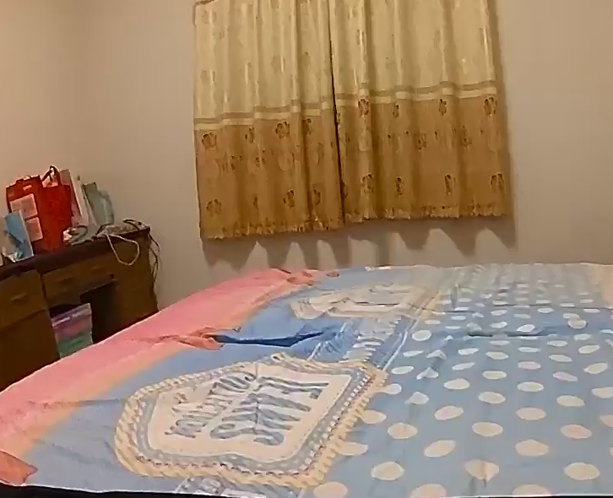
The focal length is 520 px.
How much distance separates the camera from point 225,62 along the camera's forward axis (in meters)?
2.52

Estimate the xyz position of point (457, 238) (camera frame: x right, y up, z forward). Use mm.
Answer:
(677, 58, 2295)

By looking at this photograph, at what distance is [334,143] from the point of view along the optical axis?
2371 mm

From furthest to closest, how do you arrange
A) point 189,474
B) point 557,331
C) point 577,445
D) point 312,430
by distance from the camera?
point 557,331 > point 312,430 > point 189,474 > point 577,445

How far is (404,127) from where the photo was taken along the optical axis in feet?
7.43

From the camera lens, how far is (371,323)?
0.93 m

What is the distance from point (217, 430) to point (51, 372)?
0.42 meters

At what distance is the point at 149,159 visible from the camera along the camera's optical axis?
9.132ft

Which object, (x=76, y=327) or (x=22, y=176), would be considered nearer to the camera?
(x=76, y=327)

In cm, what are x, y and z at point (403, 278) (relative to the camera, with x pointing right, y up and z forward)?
(24.9, -7.7, 132.3)

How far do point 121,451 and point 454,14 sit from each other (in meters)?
2.22

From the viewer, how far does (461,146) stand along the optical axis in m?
2.19

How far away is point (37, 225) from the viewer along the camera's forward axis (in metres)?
2.42

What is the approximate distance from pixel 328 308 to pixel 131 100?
2.25 m

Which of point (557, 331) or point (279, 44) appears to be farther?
point (279, 44)

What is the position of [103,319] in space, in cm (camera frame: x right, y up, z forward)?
(-104.3, -30.1, 248.8)

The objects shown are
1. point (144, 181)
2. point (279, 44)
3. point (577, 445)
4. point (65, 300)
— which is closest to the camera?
point (577, 445)

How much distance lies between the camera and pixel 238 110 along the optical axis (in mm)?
2517

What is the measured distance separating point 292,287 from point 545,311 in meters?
0.66

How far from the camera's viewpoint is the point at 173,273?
281.4 centimetres

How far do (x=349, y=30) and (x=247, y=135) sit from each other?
27.06 inches

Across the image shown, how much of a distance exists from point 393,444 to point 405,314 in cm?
50.4

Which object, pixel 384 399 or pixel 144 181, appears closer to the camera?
pixel 384 399
